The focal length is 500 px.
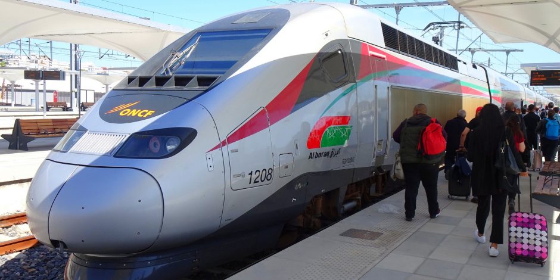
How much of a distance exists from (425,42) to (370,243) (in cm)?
601

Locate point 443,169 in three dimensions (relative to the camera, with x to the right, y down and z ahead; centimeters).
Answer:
(428, 77, 1318)

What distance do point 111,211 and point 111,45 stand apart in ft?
78.6

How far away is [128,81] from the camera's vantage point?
5691 millimetres

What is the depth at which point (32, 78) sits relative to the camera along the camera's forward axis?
3072cm

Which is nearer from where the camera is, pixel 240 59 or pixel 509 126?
pixel 240 59

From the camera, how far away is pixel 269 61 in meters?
5.15

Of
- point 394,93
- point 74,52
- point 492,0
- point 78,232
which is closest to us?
point 78,232

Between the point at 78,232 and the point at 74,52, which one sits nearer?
the point at 78,232

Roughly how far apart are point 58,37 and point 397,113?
19.1 m

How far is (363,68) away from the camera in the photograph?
680 cm

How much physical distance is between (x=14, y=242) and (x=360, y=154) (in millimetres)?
4944

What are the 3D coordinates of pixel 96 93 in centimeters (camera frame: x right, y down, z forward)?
(-2429, -612, 6669)

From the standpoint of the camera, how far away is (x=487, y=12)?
1325 centimetres

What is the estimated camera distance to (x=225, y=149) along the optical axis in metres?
4.51

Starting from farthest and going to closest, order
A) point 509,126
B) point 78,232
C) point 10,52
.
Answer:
1. point 10,52
2. point 509,126
3. point 78,232

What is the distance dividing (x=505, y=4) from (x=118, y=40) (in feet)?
58.4

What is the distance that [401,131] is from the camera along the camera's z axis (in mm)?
7066

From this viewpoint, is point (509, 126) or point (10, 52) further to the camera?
point (10, 52)

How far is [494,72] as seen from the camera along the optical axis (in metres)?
19.3

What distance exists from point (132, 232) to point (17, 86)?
242 feet

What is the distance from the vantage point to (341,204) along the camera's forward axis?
22.1 ft

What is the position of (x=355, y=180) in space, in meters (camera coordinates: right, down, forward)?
(1.01, 0.54, 6.75)
